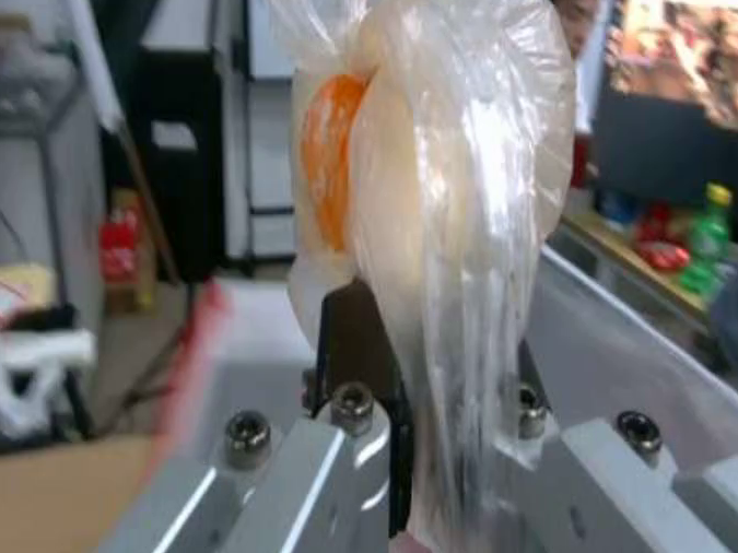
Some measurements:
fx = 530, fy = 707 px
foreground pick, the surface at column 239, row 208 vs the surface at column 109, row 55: the surface at column 109, row 55
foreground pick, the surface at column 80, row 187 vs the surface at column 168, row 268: the surface at column 80, row 187
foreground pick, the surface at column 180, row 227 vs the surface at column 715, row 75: the surface at column 715, row 75
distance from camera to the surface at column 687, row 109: 1.09 meters
